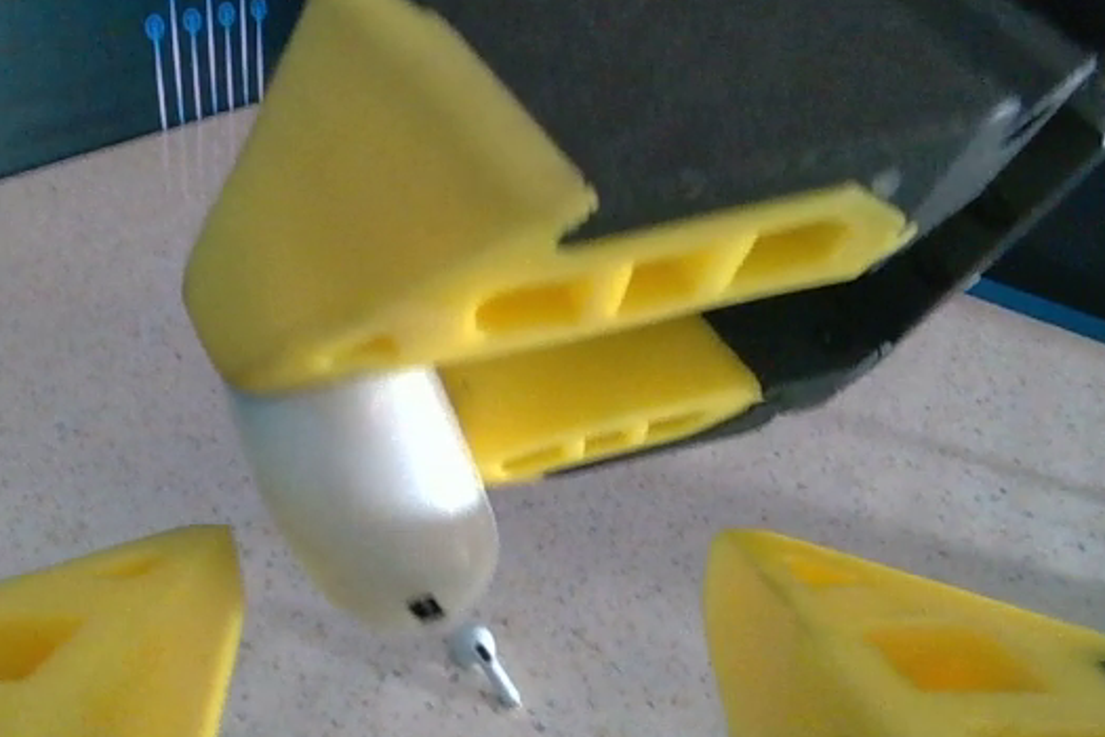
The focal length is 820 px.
[request] Let's figure out how wide the case is. I need it in cm.
[reply] 2 centimeters
